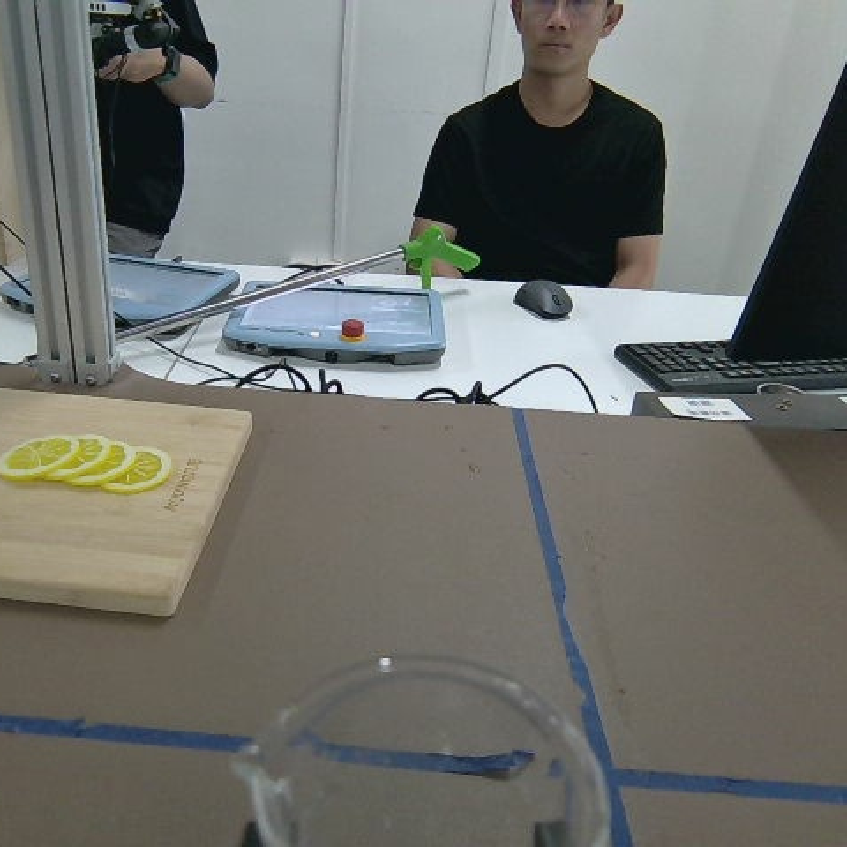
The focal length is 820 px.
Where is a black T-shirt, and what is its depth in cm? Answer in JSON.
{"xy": [539, 198], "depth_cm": 160.9}
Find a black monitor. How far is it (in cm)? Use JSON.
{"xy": [828, 292], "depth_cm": 76.2}
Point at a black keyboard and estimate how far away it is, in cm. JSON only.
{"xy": [676, 366], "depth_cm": 106.6}
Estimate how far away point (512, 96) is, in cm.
162.3
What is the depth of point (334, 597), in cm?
51.1
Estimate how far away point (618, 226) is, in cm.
160.0
